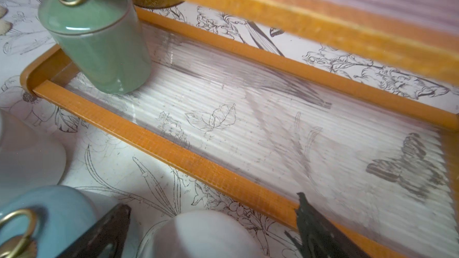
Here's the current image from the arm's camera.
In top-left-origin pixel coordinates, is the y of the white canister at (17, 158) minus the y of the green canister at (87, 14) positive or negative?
positive
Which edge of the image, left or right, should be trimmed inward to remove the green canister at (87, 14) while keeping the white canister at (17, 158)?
right
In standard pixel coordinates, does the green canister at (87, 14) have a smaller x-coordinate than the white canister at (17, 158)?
no
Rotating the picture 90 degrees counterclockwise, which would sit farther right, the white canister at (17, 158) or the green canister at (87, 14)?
the white canister
